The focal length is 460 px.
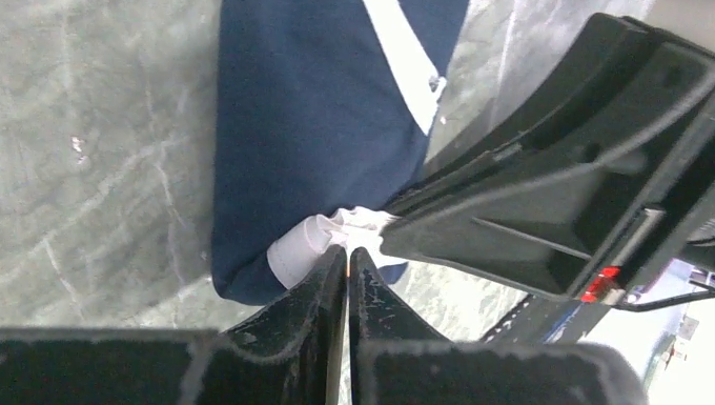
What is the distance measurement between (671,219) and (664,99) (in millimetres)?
47

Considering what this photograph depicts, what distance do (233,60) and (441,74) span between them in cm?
8.6

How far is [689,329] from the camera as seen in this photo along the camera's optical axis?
82.3cm

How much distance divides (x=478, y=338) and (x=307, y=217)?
189 millimetres

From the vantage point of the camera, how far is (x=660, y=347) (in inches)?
28.78

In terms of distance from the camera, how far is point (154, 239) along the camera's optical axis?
136 millimetres

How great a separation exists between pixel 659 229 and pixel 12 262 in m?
0.206

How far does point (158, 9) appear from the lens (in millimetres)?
116

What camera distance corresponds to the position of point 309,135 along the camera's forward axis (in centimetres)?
14.9

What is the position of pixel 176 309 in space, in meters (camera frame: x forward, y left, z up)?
(0.148, 0.059, -0.035)

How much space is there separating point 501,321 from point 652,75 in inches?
8.05

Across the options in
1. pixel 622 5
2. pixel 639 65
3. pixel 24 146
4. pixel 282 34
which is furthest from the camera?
pixel 622 5

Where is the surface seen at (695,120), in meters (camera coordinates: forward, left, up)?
(0.139, -0.106, 0.026)

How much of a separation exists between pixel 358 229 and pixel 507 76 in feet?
0.384

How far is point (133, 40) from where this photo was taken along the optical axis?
115 millimetres

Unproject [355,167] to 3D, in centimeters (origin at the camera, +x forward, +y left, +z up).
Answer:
(16.4, 0.1, 1.3)

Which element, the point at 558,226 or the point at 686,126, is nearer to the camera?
the point at 686,126

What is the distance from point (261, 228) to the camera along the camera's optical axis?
15.3 centimetres

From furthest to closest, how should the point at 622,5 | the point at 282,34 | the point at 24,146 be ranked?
the point at 622,5, the point at 282,34, the point at 24,146

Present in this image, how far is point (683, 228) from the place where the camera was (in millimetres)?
160

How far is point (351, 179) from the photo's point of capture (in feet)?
0.541

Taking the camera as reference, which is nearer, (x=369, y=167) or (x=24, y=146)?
(x=24, y=146)

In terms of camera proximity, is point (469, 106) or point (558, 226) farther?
point (469, 106)
